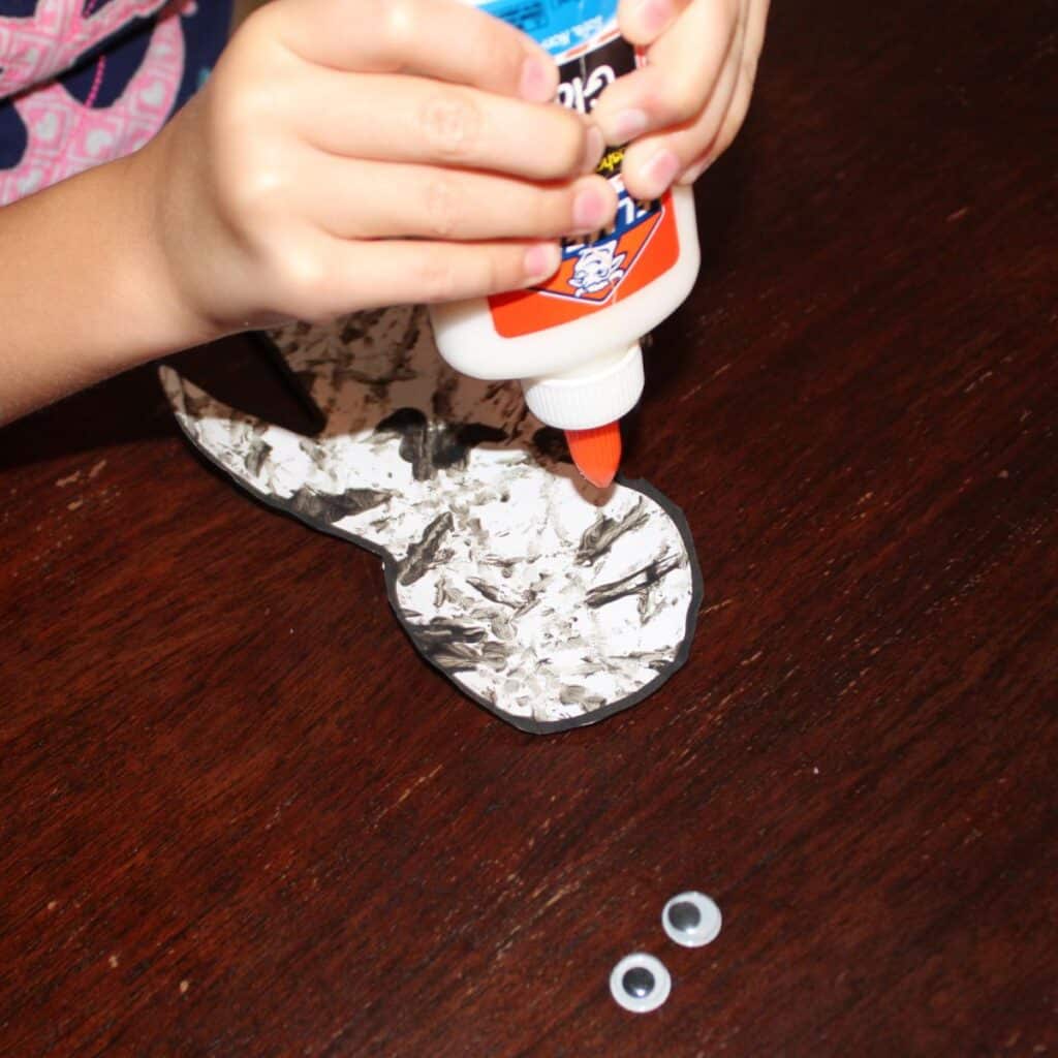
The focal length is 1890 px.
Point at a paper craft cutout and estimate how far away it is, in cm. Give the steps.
Position in the image: (470, 520)
Endpoints: (165, 367), (673, 672)
Apparent span = sqrt((673 - 165)**2 + (672 - 367)**2) = 593 px
Real span ~ 14.8 cm
Distance = focal length * real span / apparent span = 1890 * 14.8 / 593 = 47.2 cm
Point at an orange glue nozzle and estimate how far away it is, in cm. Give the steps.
Position in the image: (597, 452)
Endpoints: (591, 430), (604, 488)
Apparent span = sqrt((604 - 591)**2 + (488 - 430)**2) = 59 px
Real span ~ 1.3 cm
Distance = focal length * real span / apparent span = 1890 * 1.3 / 59 = 41.6 cm
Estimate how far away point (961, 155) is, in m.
0.535
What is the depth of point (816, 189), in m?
0.533
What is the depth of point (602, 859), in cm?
41.2
